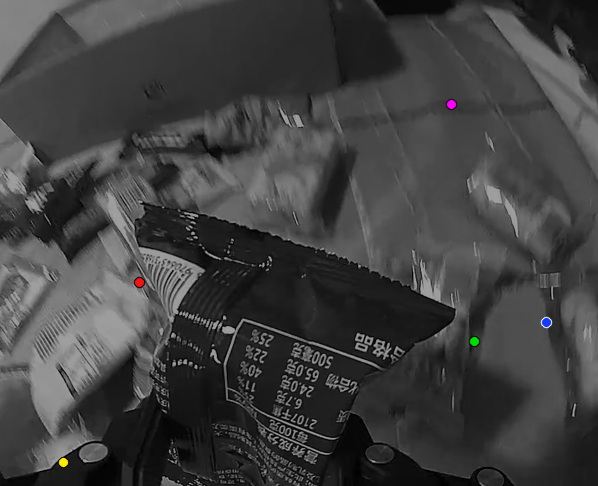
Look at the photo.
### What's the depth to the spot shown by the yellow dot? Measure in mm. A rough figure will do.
Roughly 60 mm from the viewpoint.

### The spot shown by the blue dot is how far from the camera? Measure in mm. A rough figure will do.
Roughly 204 mm.

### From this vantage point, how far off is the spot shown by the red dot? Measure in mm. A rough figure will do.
Estimated at 257 mm.

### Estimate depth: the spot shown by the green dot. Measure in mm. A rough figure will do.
207 mm.

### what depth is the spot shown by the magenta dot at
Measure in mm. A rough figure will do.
I'd say 309 mm.

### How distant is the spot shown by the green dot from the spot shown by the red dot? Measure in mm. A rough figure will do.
I get 228 mm.

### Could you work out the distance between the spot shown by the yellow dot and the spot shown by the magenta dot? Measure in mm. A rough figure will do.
I'd say 357 mm.

